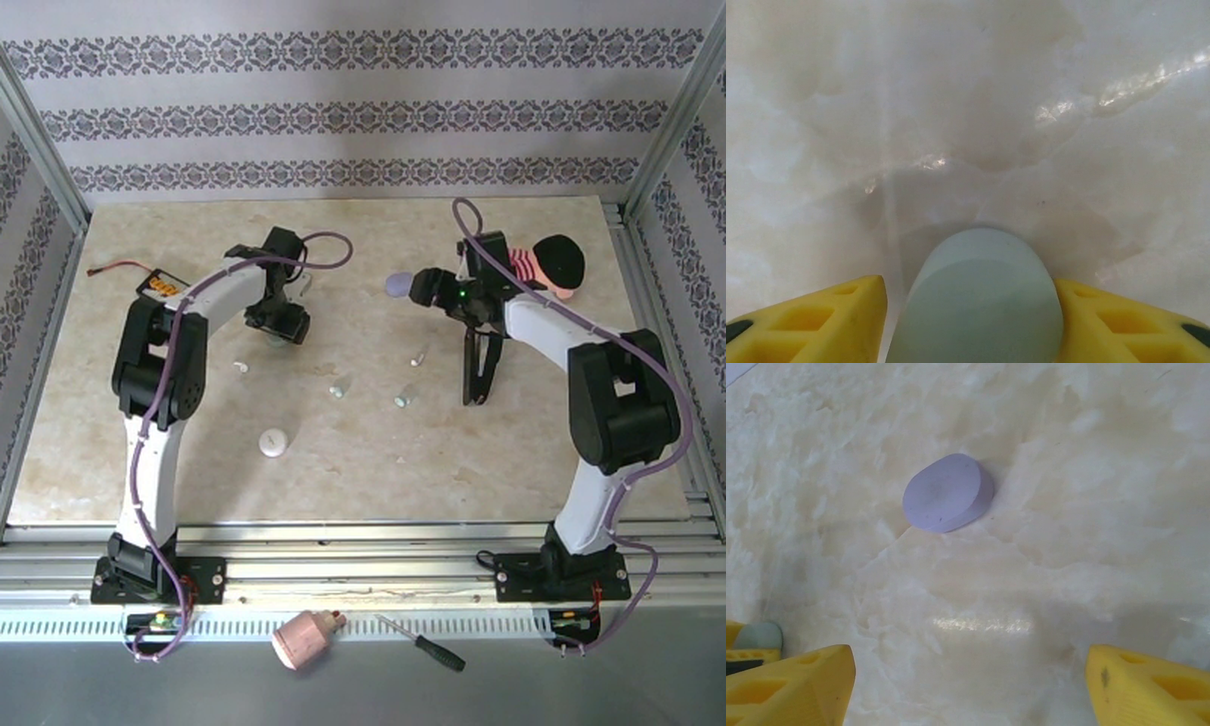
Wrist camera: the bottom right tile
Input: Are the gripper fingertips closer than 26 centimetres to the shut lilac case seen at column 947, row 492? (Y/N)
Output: Y
